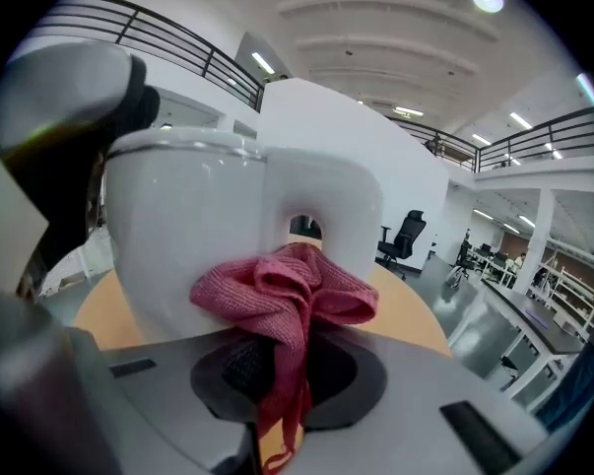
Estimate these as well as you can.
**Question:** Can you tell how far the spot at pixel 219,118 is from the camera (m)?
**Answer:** 2.28

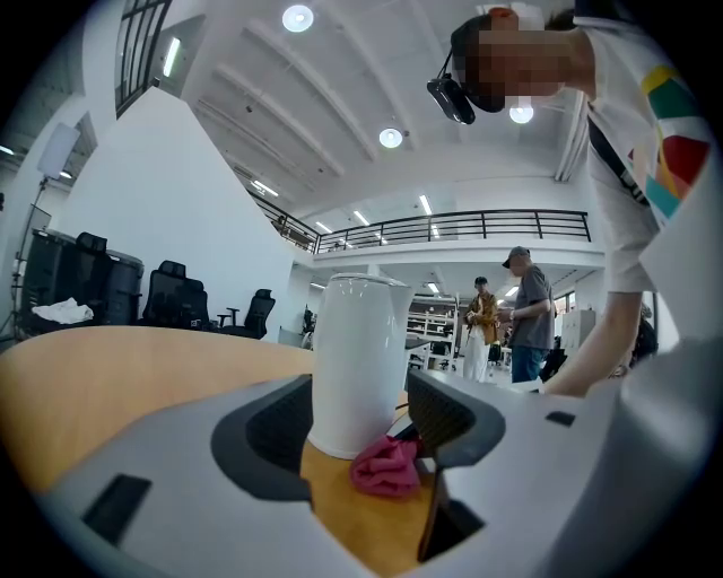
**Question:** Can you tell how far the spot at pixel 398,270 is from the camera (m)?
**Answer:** 4.84

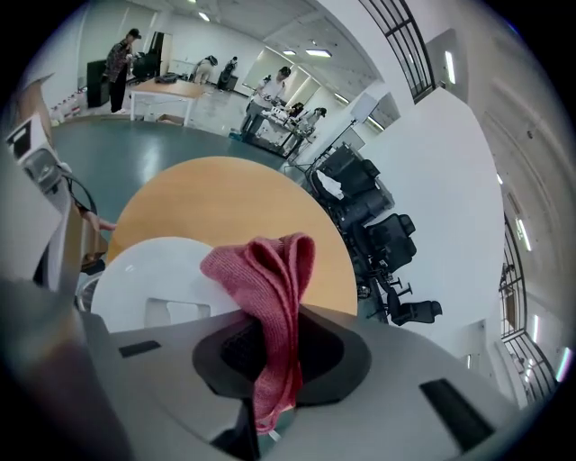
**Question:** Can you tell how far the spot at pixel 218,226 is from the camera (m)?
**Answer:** 0.40

